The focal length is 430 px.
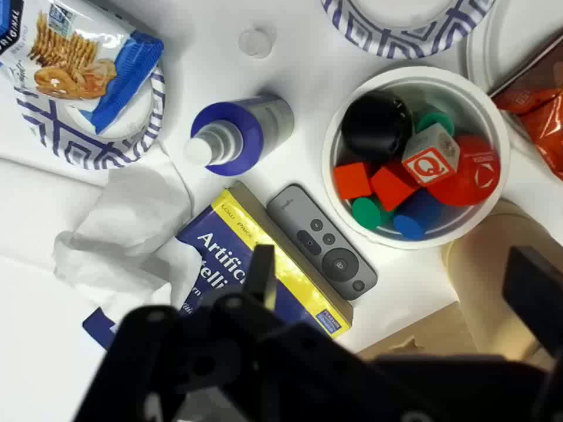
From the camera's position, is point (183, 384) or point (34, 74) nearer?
point (183, 384)

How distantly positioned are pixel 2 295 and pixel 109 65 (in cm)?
36.3

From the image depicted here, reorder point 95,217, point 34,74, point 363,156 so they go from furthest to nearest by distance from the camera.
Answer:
point 95,217 > point 34,74 > point 363,156

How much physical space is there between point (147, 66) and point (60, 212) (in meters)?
0.217

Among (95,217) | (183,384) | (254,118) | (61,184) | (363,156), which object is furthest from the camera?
(61,184)

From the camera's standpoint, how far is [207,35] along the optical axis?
16.50 inches

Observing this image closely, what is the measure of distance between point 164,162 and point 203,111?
179 mm

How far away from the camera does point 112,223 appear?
17.23 inches

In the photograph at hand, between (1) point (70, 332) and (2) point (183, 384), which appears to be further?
(1) point (70, 332)

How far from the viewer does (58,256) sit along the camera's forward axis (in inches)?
17.04

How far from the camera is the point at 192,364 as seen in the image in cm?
11.4

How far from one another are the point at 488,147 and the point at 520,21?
4.59 inches

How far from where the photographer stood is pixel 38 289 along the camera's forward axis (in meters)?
0.556

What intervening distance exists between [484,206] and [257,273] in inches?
11.21

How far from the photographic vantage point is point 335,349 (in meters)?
0.089

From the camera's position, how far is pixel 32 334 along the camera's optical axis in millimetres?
582

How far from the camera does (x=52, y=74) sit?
387 millimetres

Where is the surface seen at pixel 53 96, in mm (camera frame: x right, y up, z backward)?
(-207, 104, -406)

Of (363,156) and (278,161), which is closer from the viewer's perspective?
(363,156)

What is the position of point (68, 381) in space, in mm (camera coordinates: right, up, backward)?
(-286, -229, -597)

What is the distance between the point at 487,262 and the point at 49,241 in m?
0.474

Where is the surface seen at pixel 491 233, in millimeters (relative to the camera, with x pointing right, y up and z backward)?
(173, -19, -344)

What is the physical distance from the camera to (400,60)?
38.8 centimetres
